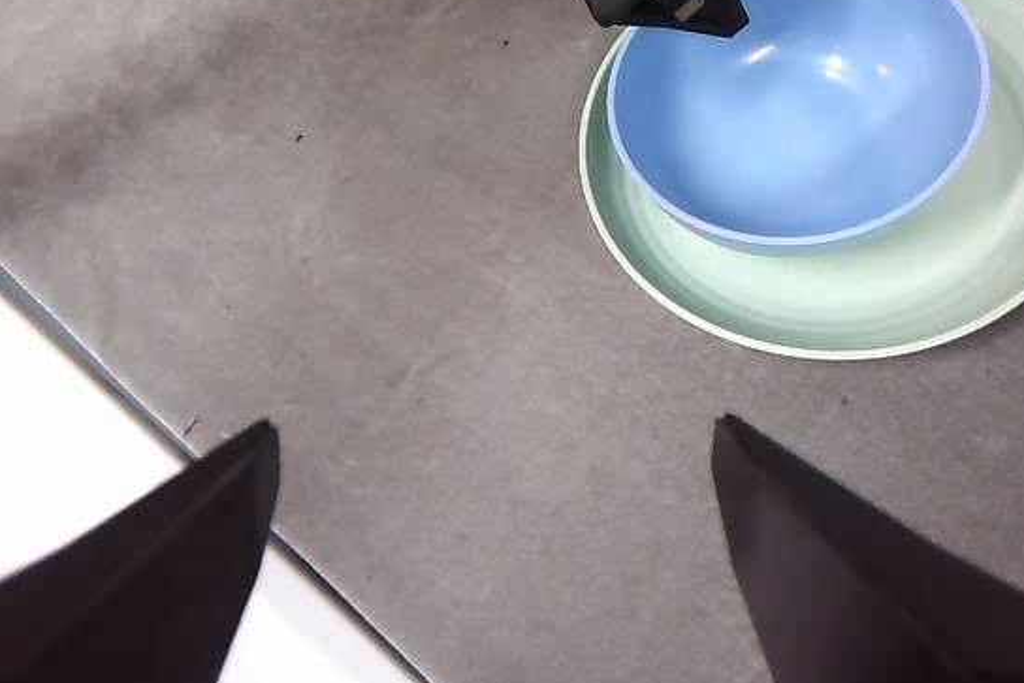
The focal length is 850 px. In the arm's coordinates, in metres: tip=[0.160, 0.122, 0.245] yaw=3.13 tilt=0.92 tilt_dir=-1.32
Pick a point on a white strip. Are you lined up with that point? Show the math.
White strip: at (10, 414)
Where the gripper would land if lowered vertically: (688, 608)
Error right in the picture: about -0.323 m
Error up in the picture: about 0.095 m
Picture right, in the arm's axes = (cos(yaw), sin(yaw)) = (cos(3.13), sin(3.13)) = (-1.000, 0.012)
Picture up, in the arm's axes = (-sin(yaw), cos(yaw)) = (-0.012, -1.000)
Move = error right * picture right + error up * picture up = -0.323 * (-1.000, 0.012) + 0.095 * (-0.012, -1.000) = (0.322, -0.099) m
Target = tip + move = (0.160, 0.122) + (0.322, -0.099) = (0.482, 0.023) m
Distance to move = sqrt(0.322^2 + (-0.099)^2) = 0.337 m
Lined up (within 0.02 m)? 0.337 >= 0.02, so no
